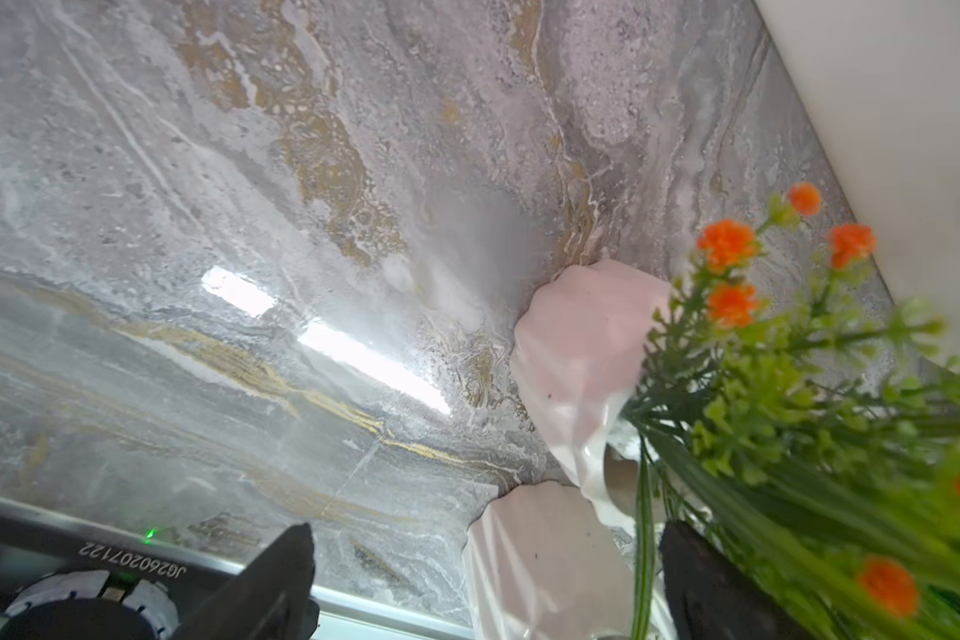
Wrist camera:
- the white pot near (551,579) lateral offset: right: 3 cm
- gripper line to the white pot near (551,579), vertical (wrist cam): down: 10 cm
